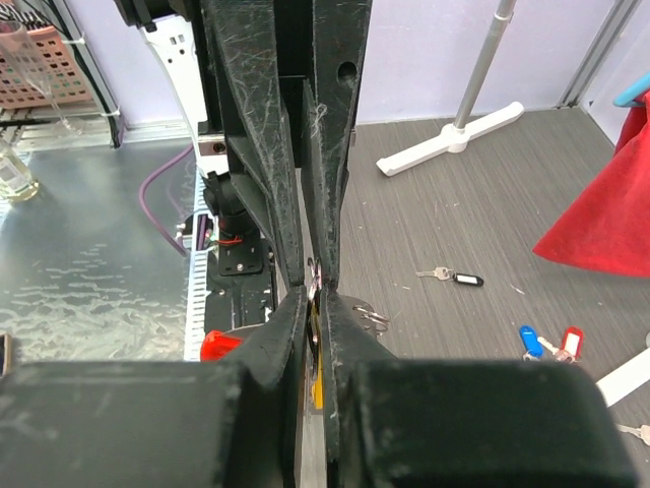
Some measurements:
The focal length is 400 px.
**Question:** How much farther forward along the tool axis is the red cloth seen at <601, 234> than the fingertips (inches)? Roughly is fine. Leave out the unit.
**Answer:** 8

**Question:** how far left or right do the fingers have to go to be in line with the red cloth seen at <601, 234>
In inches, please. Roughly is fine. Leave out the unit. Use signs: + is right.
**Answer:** 13

